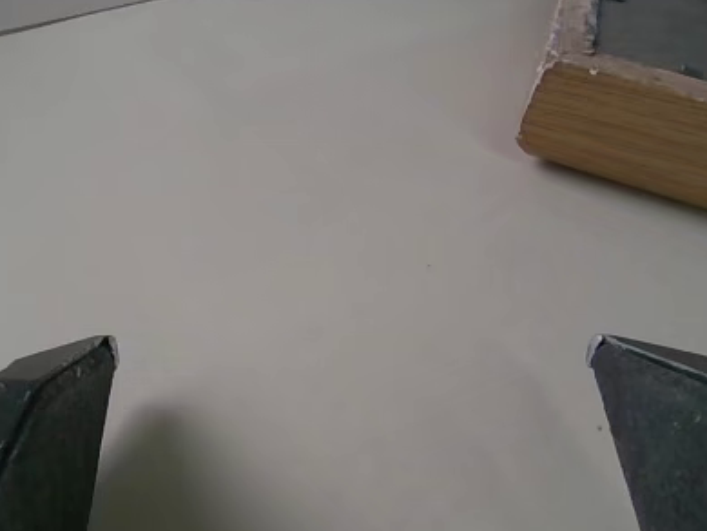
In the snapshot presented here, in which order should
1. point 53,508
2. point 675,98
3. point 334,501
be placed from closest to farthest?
point 53,508, point 334,501, point 675,98

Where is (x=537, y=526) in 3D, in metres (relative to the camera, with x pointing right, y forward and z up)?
(0.027, 0.105, -0.039)

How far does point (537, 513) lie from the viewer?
10.7cm

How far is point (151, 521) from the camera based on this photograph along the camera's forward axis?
0.095 metres

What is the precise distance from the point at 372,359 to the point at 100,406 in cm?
4.9

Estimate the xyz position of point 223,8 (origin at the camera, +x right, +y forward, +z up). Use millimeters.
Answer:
(-36, 203, 72)

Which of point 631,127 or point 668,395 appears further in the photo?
point 631,127

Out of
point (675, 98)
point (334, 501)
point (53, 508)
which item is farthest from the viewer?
point (675, 98)

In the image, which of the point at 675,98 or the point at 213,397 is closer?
the point at 213,397

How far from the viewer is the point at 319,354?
0.122 metres

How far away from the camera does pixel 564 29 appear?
0.551 ft

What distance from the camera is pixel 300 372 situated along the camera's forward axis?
119mm

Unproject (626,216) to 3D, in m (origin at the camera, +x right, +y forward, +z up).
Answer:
(0.061, 0.168, 0.011)

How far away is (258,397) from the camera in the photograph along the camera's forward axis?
11.3 centimetres

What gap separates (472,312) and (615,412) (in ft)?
0.139

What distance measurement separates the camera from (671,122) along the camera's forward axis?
15.9 cm

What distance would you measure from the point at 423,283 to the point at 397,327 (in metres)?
0.013

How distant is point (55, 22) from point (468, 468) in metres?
0.152

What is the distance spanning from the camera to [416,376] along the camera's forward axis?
0.400ft

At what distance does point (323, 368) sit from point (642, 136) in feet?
0.299

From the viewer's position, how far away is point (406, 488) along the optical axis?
0.107 metres
